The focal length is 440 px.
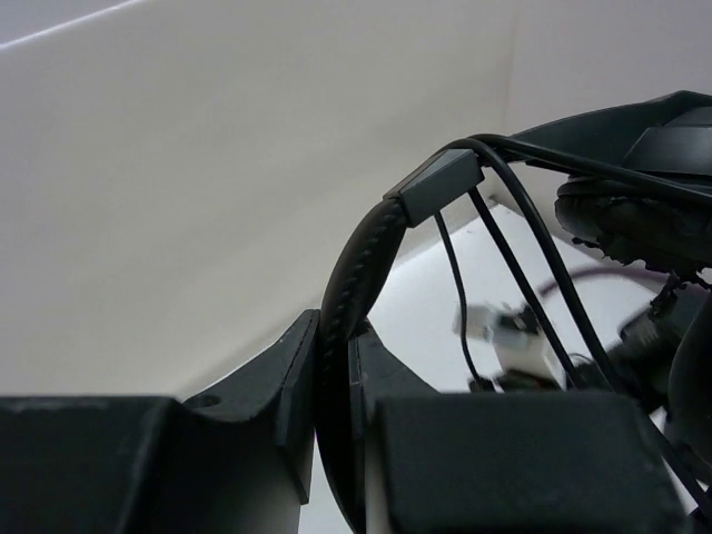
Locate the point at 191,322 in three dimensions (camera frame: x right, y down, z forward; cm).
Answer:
(-25.5, 7.5, 66.3)

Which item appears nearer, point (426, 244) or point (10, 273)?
point (10, 273)

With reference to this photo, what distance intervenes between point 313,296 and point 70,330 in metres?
0.381

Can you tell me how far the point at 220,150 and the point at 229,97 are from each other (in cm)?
6.5

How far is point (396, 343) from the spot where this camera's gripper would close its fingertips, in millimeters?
616

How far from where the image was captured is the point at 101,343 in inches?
23.17

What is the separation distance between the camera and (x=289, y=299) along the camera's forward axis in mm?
770

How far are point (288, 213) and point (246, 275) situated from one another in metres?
0.118

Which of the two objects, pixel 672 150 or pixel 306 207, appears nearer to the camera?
pixel 672 150

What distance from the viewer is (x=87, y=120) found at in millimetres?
438

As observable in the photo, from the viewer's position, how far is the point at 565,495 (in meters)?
0.030

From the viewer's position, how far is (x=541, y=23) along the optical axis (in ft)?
2.304

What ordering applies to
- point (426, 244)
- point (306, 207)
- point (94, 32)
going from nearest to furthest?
point (94, 32) < point (306, 207) < point (426, 244)

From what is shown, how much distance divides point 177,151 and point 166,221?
92 millimetres

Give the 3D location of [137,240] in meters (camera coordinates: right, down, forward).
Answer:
(-0.276, -0.040, 0.539)

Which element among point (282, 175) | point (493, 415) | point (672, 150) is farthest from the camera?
point (282, 175)

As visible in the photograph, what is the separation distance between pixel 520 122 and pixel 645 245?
803mm

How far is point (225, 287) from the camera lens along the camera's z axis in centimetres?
66.7

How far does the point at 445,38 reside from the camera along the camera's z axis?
658 millimetres

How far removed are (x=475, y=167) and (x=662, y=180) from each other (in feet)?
0.154

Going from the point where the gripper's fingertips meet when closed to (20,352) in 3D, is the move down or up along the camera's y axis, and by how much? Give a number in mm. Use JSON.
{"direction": "down", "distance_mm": 80}

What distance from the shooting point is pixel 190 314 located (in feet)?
2.144

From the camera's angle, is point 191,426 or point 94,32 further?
point 94,32

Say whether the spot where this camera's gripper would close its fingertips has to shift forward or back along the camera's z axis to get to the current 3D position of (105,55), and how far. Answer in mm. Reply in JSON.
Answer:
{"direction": "forward", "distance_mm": 269}

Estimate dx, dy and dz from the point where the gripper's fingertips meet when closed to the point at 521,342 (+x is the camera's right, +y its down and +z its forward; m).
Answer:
(0.121, 0.033, 0.158)

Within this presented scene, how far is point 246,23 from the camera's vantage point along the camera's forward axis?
479mm

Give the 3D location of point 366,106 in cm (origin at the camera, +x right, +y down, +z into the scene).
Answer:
(1.1, -24.5, 63.8)
